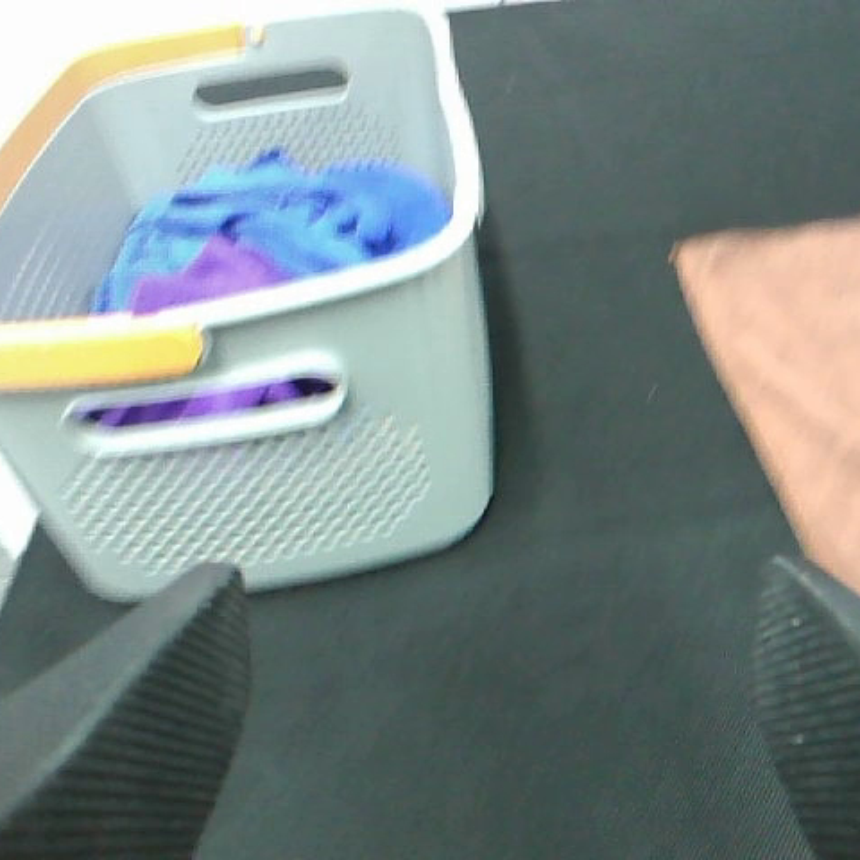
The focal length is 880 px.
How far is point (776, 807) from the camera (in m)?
0.375
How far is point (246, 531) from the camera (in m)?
0.447
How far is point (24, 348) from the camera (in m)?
0.358
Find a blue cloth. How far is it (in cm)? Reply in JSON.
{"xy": [330, 219], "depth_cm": 60.6}
